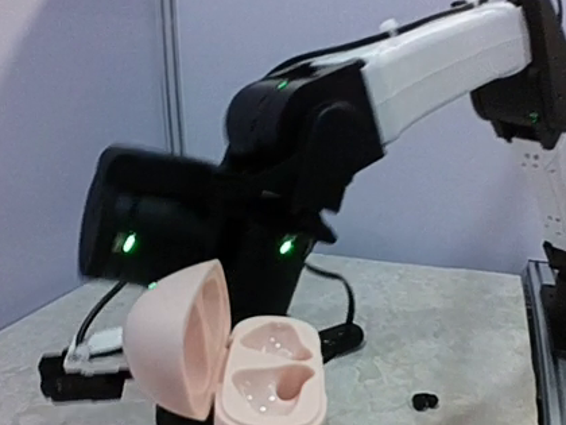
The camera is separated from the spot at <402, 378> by 477 millimetres.
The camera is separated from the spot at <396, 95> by 254 millimetres.
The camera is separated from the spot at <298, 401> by 80 millimetres.
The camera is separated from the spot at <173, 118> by 975 millimetres.
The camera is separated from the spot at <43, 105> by 661 millimetres.
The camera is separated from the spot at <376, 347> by 539 millimetres.
